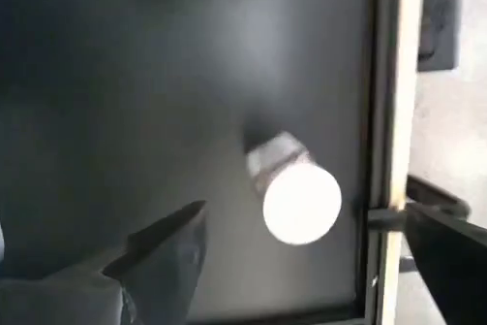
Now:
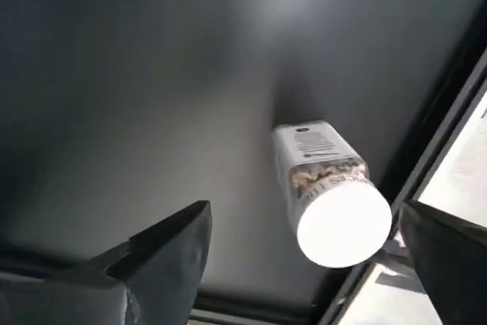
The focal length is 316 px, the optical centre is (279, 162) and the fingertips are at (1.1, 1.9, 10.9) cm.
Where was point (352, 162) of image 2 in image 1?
[298, 152]
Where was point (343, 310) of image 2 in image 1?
[380, 290]
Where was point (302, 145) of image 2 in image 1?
[265, 156]
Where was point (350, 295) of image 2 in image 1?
[380, 272]
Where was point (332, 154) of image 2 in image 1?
[284, 154]
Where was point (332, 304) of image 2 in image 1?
[367, 287]
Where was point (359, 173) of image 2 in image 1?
[304, 158]
